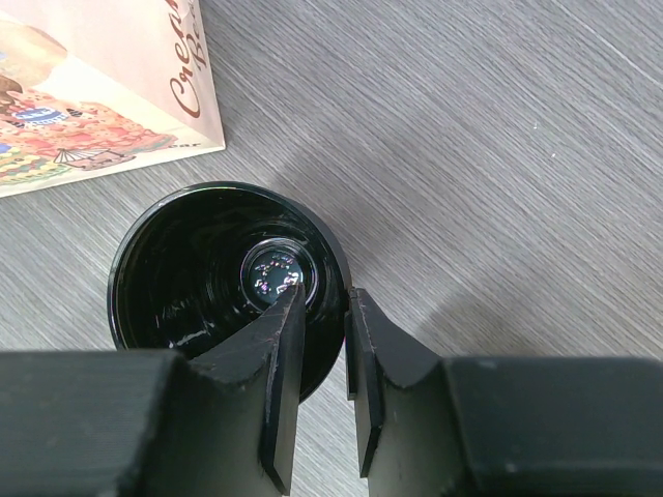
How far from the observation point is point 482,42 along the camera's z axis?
25.5 centimetres

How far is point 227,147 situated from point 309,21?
0.325 ft

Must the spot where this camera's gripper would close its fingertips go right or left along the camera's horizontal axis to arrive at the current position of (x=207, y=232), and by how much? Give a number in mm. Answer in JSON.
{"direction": "left", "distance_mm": 55}

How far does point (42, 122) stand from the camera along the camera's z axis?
0.184 metres

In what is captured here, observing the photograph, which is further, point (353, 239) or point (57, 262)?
point (57, 262)

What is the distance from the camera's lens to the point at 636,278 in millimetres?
253

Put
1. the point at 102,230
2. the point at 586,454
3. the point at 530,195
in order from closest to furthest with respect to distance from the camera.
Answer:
the point at 586,454, the point at 530,195, the point at 102,230

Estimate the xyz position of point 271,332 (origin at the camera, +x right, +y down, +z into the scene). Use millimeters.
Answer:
(-15, 20, 97)

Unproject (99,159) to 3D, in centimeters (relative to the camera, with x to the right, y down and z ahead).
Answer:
(-14.3, -5.4, 24.7)

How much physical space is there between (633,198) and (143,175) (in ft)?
1.055

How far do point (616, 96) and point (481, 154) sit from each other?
0.089 metres

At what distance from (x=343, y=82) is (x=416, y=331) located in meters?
0.171

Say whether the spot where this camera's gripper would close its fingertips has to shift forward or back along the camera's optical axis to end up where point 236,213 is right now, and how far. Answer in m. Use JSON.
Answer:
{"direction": "forward", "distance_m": 0.037}

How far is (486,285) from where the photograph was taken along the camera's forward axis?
262 millimetres

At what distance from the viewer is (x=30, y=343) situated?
29.5 centimetres

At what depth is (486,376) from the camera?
34 millimetres

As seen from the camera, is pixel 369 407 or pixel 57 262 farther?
pixel 57 262

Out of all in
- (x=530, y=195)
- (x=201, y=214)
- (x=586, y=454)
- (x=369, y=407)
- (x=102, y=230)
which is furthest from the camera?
(x=102, y=230)

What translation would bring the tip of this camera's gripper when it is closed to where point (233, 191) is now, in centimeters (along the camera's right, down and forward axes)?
(-3.6, -4.0, 1.0)

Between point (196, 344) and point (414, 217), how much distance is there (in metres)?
0.154

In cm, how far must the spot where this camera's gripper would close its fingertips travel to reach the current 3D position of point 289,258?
8.0

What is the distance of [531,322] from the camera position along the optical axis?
26.0 centimetres

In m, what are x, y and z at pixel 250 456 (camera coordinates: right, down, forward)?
(-0.013, 0.033, 0.065)

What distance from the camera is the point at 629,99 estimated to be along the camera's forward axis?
249 mm

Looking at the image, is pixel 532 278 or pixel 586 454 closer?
pixel 586 454

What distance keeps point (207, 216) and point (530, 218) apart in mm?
198

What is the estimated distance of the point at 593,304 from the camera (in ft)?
0.840
